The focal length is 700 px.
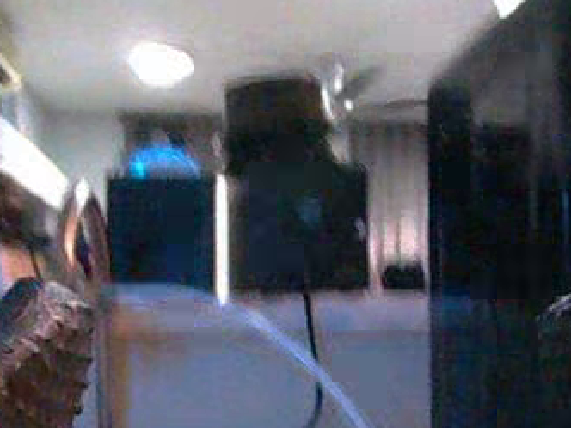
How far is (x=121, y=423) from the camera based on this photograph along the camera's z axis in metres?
0.626

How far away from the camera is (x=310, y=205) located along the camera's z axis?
738mm

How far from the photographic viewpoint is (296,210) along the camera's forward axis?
736 millimetres

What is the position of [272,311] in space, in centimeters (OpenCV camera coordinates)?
(-1.3, 9.2, 64.5)

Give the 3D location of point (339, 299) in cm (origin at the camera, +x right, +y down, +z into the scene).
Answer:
(5.1, 8.2, 65.4)

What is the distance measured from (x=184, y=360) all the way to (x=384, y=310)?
0.638 feet

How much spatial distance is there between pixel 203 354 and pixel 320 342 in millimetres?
111

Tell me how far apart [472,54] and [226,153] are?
1.214ft

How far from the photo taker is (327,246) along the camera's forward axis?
2.384ft

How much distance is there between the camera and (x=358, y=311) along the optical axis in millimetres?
654

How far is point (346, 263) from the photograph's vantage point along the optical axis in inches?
28.42

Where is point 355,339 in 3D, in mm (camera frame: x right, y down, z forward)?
(66, 120, 657)

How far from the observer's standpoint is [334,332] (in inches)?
25.71

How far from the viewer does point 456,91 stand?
554mm

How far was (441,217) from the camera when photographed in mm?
560

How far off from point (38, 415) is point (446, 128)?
52.0cm
